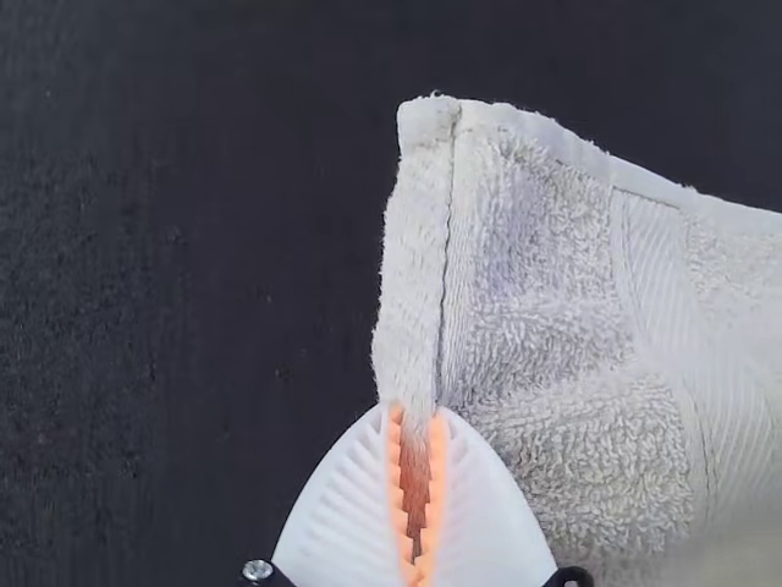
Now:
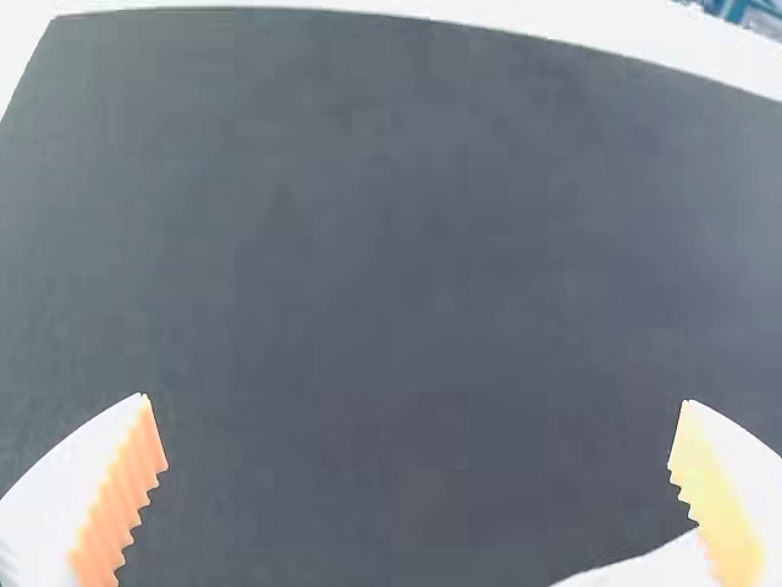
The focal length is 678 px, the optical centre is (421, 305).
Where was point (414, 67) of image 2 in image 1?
out of view
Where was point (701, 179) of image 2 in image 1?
out of view
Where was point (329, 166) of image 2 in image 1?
out of view
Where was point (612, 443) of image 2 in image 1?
out of view
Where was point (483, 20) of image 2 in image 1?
out of view
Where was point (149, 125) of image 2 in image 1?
out of view
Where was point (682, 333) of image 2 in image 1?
out of view
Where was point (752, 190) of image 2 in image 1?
out of view
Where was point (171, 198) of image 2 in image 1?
out of view
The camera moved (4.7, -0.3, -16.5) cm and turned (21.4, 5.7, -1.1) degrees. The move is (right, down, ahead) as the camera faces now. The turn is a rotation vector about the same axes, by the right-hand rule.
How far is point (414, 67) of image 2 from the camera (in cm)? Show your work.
In image 1: out of view, so can't triangulate
Depth: about 58.5 cm
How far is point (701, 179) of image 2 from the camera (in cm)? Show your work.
In image 1: out of view, so can't triangulate
Depth: about 60.6 cm
